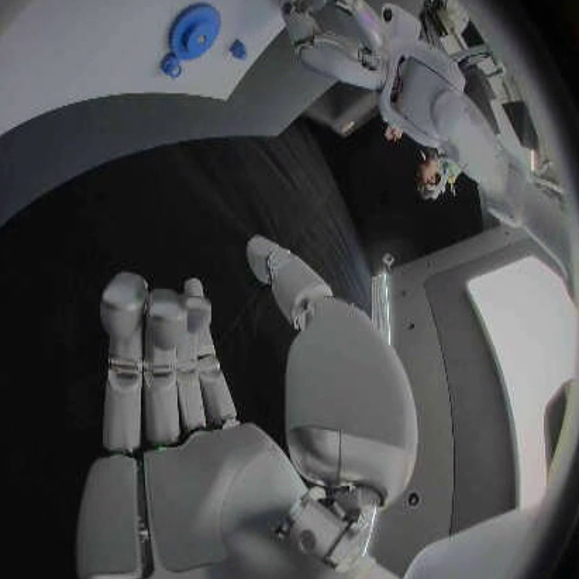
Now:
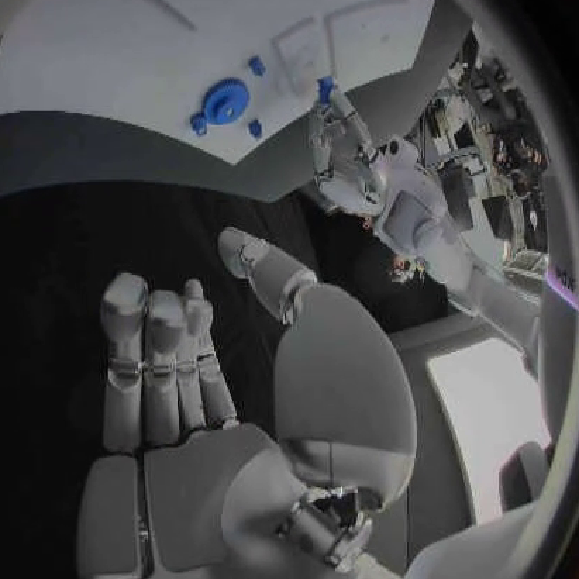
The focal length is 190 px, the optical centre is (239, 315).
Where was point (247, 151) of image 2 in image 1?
[236, 80]
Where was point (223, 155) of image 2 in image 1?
[211, 93]
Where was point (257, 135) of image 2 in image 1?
[242, 57]
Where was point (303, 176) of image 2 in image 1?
[305, 96]
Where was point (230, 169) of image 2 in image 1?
[223, 107]
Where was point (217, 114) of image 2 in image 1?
[188, 47]
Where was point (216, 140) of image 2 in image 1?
[197, 77]
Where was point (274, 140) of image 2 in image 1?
[261, 60]
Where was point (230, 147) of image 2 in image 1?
[216, 80]
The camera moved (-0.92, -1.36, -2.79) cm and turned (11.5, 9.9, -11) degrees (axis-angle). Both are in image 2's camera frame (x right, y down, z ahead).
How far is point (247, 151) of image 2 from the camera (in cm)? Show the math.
Same point in image 1: (236, 80)
Lens distortion: too large to triangulate
Estimated depth ≈ 32.8 cm
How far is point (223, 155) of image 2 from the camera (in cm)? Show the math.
Same point in image 1: (211, 93)
Lens distortion: too large to triangulate
Estimated depth ≈ 31.1 cm
